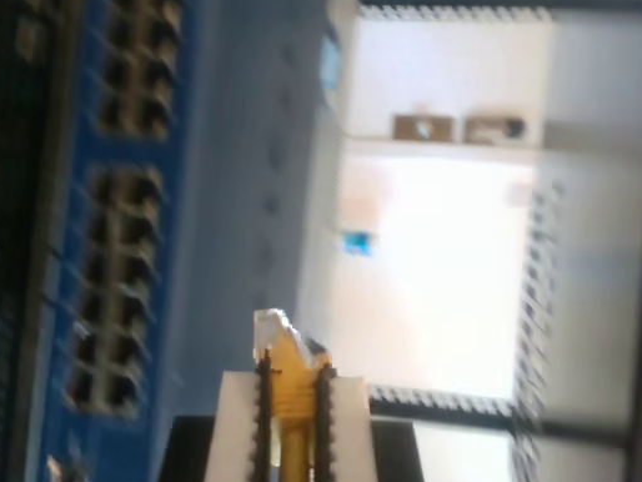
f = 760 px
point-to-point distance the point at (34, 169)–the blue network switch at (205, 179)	0.06 metres
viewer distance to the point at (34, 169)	0.25 metres
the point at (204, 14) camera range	0.26 metres
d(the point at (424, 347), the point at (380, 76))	1.08 metres
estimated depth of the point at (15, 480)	0.25 metres
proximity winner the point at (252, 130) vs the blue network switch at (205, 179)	the blue network switch at (205, 179)
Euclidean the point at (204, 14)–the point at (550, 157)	0.35 metres
